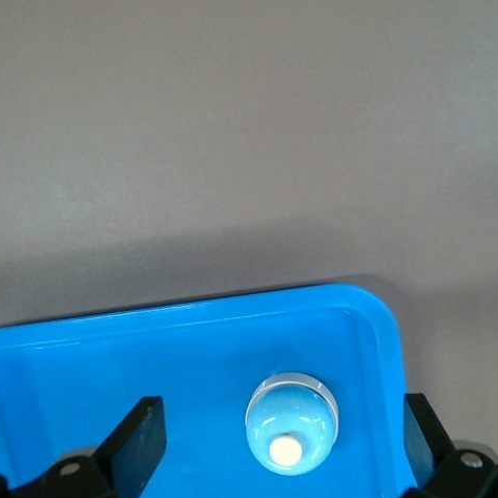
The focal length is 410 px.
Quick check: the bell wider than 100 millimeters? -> Nope
